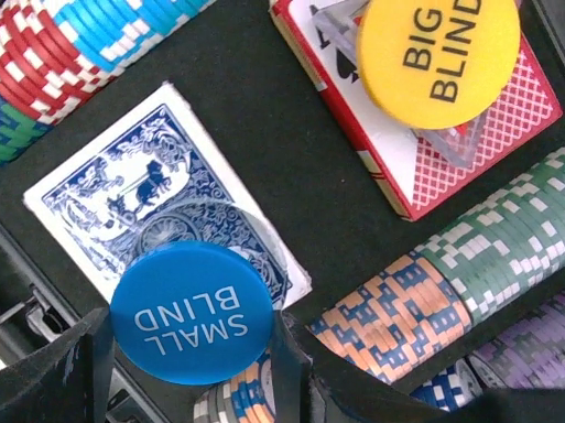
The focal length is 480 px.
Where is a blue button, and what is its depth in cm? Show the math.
Pixel: (191, 297)
Opposite edges: (111, 313), (272, 313)
Size in the image = 272 - 111 = 161 px
True size ~ 4.8 cm
Distance = focal length * true size / size in the image = 480 * 4.8 / 161 = 14.3 cm
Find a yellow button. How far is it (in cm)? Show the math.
Pixel: (437, 44)
Opposite edges: (360, 64), (514, 64)
Size in the image = 514 - 360 = 154 px
True size ~ 4.9 cm
Distance = focal length * true size / size in the image = 480 * 4.9 / 154 = 15.3 cm
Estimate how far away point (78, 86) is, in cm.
15.9
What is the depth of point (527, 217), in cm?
17.0
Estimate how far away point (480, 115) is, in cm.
15.9
